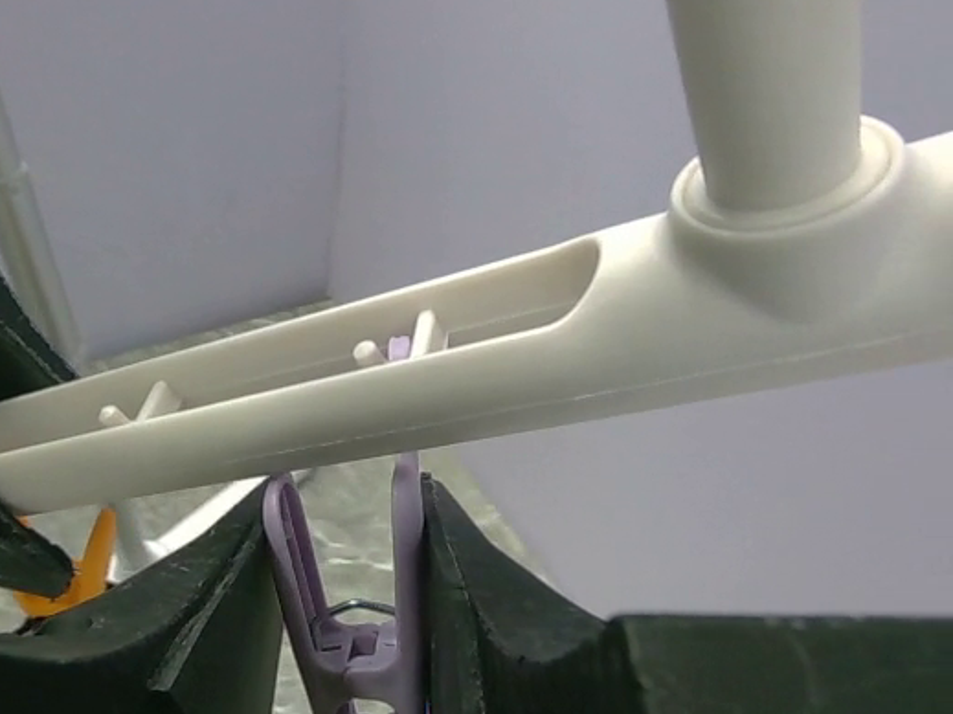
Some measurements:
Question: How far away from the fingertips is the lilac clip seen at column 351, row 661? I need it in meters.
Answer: The fingertips are 0.035 m from the lilac clip seen at column 351, row 661.

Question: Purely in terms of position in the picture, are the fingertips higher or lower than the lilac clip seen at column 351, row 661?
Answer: The fingertips are higher in the picture.

